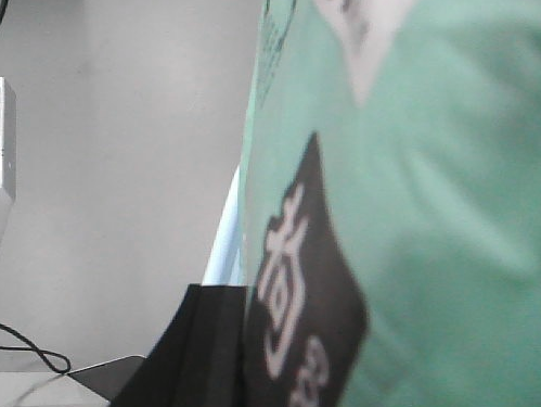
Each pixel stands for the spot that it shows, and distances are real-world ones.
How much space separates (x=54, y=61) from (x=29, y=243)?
0.536 m

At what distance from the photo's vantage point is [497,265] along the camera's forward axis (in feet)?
0.195

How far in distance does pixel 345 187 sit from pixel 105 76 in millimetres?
1479

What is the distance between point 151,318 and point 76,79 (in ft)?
2.262

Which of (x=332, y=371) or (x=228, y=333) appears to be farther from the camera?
(x=228, y=333)

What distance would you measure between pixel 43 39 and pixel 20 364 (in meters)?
0.876

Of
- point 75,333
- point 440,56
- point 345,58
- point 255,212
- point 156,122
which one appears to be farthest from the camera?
point 156,122

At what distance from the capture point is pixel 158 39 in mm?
1519

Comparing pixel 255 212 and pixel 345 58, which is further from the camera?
pixel 255 212

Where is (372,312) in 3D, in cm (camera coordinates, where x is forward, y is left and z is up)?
(6.5, -1.2, -1.3)

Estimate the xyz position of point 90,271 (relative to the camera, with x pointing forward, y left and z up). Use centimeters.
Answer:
(119.6, 39.2, -14.8)

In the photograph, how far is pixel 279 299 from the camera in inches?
3.38

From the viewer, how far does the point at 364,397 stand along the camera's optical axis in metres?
0.066

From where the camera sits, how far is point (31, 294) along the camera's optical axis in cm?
116.6

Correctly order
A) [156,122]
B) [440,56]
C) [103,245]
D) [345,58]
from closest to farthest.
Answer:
[440,56] → [345,58] → [103,245] → [156,122]

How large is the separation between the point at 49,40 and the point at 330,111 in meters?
1.596

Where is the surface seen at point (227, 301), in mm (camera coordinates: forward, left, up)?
(109, 9, -20)

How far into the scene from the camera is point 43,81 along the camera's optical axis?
4.662 ft

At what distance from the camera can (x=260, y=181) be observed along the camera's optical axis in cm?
11.9

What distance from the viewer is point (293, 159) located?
98mm

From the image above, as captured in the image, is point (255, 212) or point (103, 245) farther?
point (103, 245)

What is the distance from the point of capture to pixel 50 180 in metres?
1.287

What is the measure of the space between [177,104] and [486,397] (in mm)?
1406
